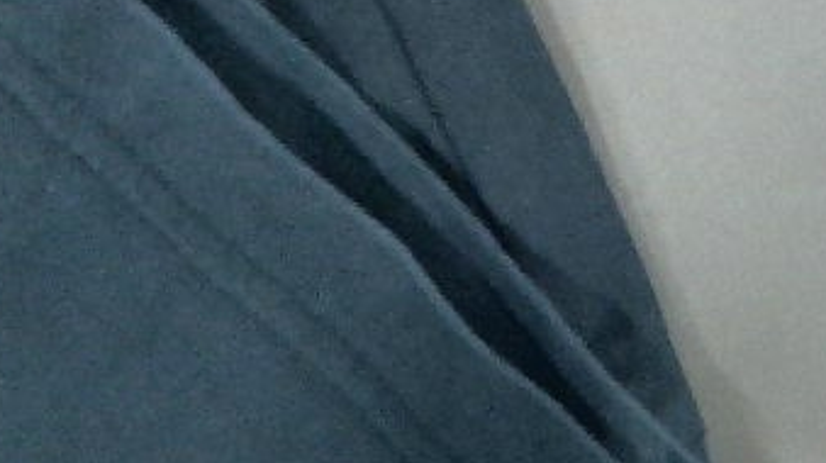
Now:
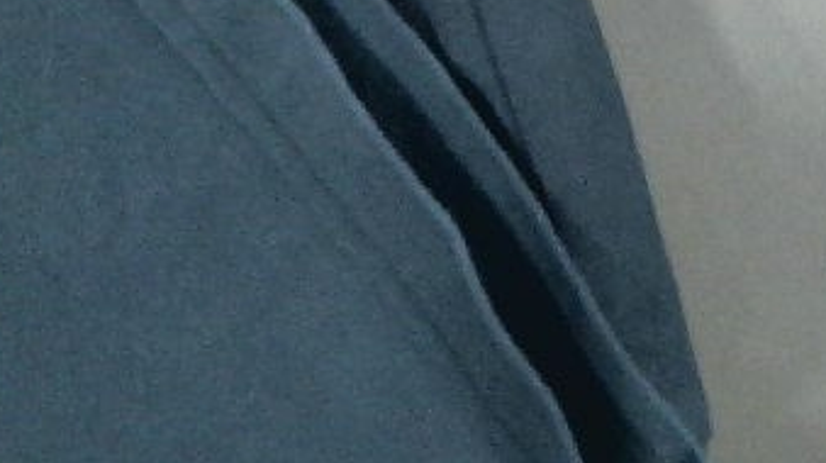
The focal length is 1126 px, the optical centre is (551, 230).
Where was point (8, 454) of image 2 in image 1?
out of view
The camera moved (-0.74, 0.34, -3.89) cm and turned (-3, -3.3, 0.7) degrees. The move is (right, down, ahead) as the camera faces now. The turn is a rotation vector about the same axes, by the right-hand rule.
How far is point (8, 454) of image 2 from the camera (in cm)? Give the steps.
Match in image 1: out of view, so can't triangulate
Depth by eye ≈ 18.9 cm
